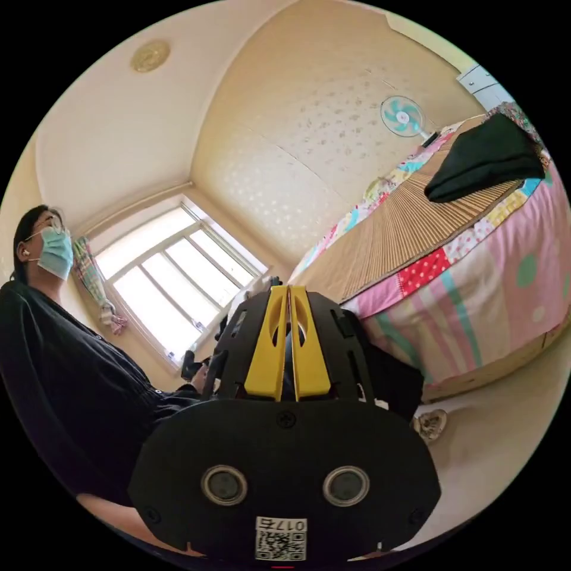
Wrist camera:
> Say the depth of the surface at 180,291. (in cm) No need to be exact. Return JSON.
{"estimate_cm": 226}
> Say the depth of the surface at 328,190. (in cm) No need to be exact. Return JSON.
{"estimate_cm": 202}
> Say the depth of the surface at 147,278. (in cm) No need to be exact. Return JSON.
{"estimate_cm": 204}
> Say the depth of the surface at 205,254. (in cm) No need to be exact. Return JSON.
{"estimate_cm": 276}
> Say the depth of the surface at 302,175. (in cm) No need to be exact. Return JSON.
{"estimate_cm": 203}
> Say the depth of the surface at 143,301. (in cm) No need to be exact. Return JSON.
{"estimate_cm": 189}
